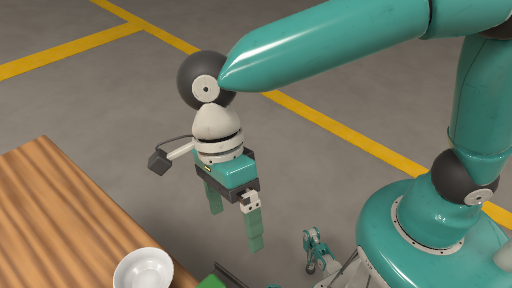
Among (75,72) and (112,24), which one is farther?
(112,24)

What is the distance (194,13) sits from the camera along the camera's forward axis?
3.549m

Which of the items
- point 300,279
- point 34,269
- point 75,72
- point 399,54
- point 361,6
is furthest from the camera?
point 399,54

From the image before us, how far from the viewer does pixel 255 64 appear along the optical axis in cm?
37.8

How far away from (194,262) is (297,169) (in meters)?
0.830

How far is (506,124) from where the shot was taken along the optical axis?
0.517 meters

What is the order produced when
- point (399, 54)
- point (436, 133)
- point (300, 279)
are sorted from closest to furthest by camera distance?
point (300, 279)
point (436, 133)
point (399, 54)

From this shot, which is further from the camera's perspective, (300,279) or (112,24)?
(112,24)

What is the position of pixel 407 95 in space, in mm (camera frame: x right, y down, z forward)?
(1247, -399, 2704)

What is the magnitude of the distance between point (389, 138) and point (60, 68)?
2586mm

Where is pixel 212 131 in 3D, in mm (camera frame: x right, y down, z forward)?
(-54, -16, 408)

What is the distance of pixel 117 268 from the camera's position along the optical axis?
0.703 metres

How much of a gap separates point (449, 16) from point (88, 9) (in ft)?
12.654

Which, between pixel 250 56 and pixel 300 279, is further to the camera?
pixel 300 279

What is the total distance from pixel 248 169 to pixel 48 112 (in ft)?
7.606

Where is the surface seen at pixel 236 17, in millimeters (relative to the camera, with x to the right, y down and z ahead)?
(-211, -1367, 3551)

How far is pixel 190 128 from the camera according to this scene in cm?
223.3

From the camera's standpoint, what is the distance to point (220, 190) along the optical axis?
0.445 metres

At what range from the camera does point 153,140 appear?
2127 millimetres

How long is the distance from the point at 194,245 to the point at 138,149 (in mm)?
772

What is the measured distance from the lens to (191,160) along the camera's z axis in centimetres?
202.6

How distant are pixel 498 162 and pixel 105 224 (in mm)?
862

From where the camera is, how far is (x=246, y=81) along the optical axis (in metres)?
0.385
